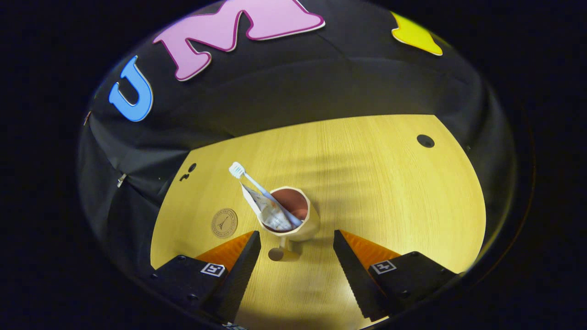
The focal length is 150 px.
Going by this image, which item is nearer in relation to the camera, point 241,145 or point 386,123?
point 386,123

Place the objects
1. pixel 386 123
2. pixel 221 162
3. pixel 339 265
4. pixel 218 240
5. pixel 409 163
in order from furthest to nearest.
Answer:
1. pixel 221 162
2. pixel 386 123
3. pixel 218 240
4. pixel 409 163
5. pixel 339 265

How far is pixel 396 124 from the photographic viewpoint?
336 mm

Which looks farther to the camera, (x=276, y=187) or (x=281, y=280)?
(x=276, y=187)

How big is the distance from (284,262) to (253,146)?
39.2 cm

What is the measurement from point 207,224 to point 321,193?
317 millimetres

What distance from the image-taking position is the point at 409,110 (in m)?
0.306

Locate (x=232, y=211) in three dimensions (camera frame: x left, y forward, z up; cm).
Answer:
(15.3, 32.9, -12.0)

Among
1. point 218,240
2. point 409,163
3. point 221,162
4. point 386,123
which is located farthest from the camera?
point 221,162

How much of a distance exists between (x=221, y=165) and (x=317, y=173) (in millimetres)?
334

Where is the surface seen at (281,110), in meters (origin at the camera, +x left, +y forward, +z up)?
(0.033, 0.376, 0.183)

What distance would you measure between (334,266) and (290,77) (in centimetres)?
43.0

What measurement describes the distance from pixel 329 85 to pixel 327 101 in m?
0.059

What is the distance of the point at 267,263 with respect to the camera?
22.5 centimetres

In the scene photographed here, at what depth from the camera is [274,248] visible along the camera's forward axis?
0.160 meters

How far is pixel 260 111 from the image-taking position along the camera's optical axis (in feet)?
1.239

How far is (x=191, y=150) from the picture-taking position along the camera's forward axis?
614 millimetres

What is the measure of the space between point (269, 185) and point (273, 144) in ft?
0.529

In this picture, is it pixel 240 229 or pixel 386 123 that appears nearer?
pixel 240 229

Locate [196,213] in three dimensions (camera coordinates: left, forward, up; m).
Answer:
(0.299, 0.359, -0.156)

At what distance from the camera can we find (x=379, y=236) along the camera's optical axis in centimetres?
19.8

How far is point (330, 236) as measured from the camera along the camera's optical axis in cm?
23.0

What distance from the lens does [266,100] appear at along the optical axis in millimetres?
337
